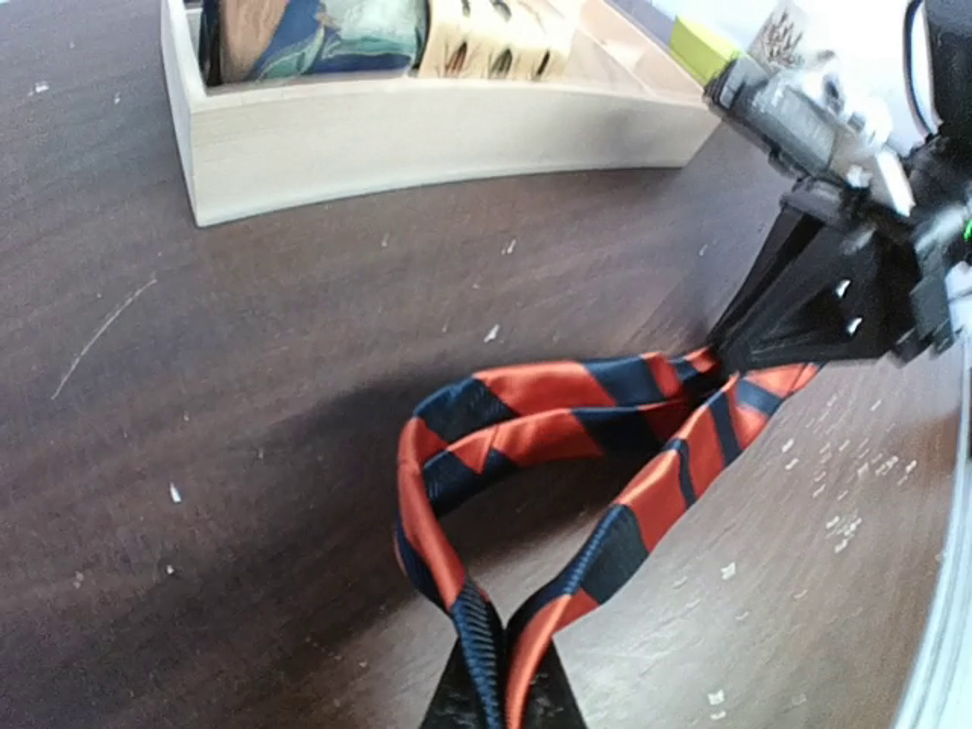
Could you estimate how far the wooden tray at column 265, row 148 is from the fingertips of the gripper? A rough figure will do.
17 cm
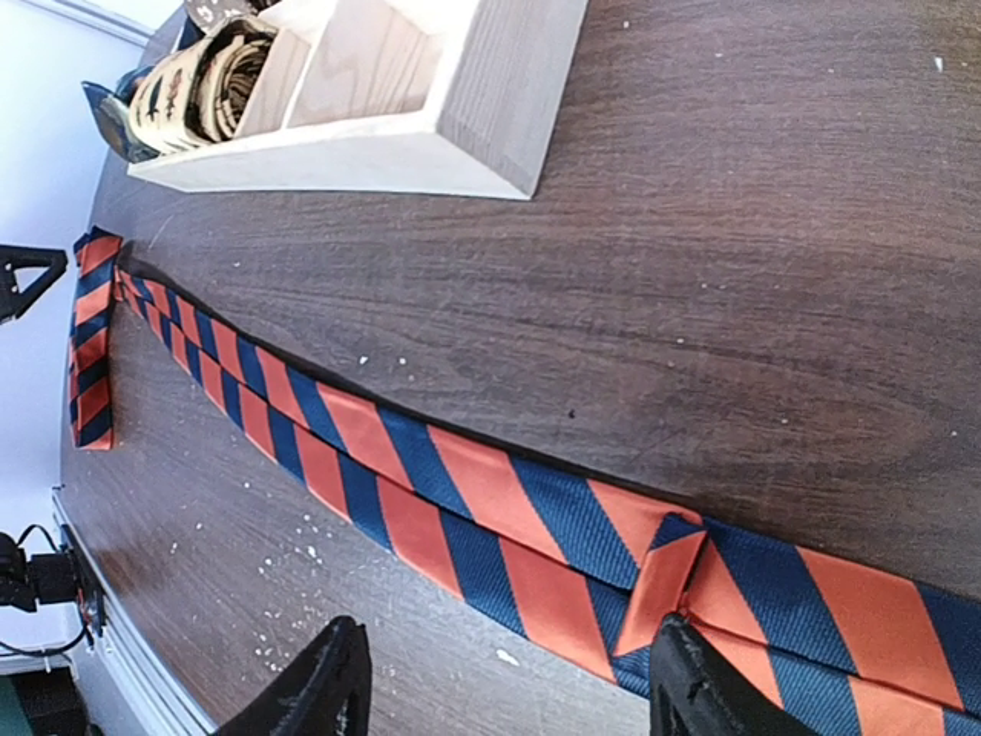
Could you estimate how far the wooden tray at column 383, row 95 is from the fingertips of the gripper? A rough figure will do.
20 cm
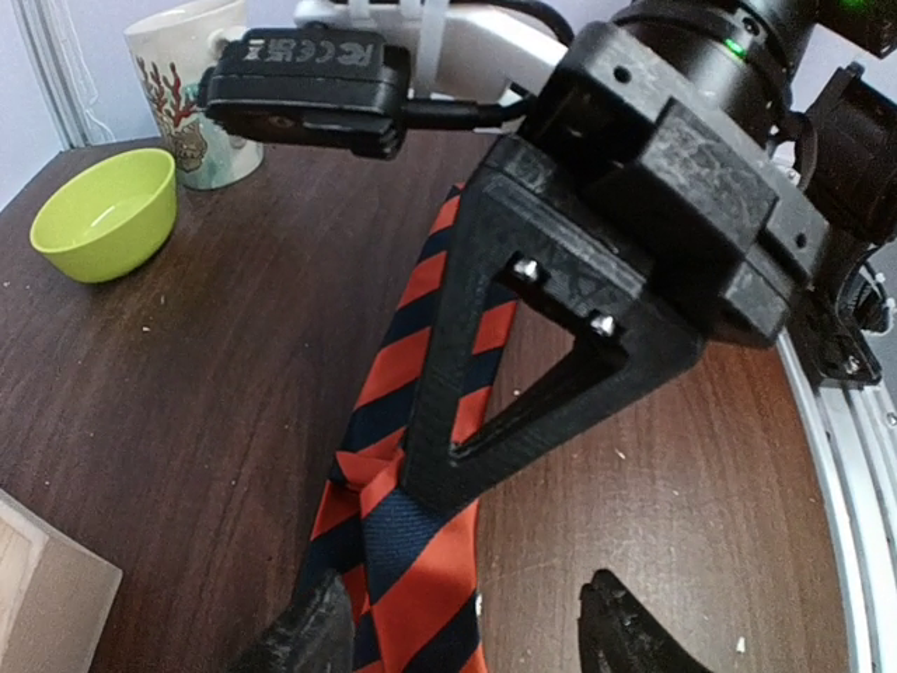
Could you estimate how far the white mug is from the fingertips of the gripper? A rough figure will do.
34 cm
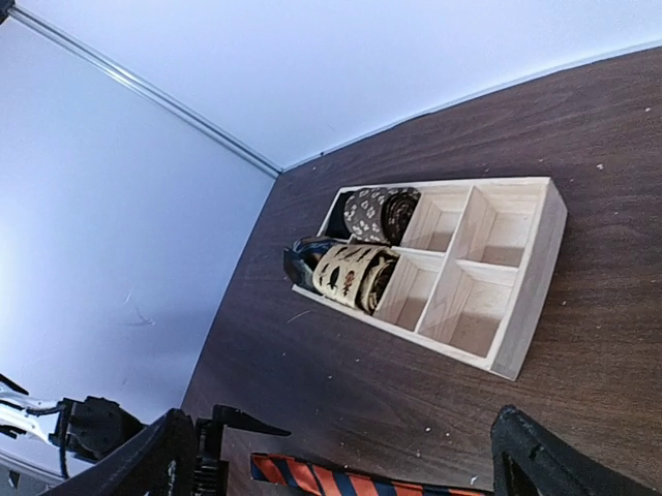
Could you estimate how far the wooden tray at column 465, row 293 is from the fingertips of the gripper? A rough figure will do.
25 cm
